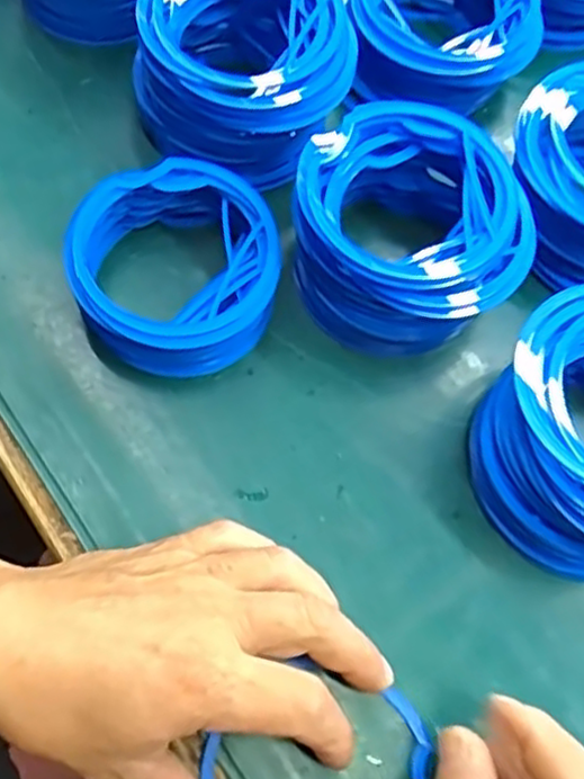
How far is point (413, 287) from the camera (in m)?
0.345
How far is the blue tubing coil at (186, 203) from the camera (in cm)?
37.2
